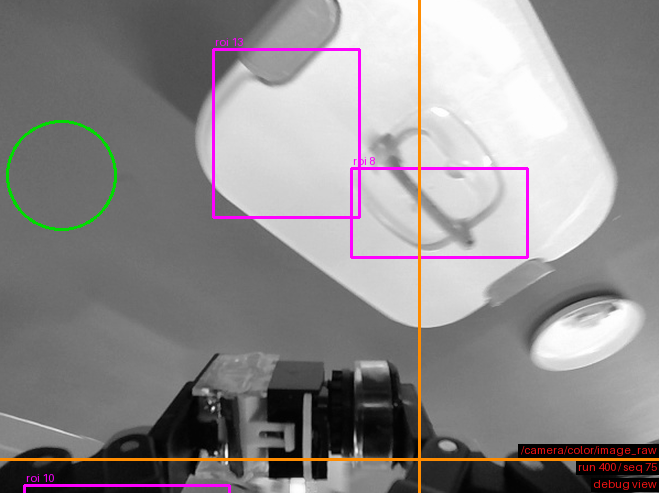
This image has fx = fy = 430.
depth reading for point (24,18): 0.362 metres.
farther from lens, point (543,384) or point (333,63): Point (543,384).
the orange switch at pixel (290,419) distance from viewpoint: 0.128 metres.
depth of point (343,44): 0.262 metres.
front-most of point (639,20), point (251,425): Point (251,425).
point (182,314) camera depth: 0.601 metres.
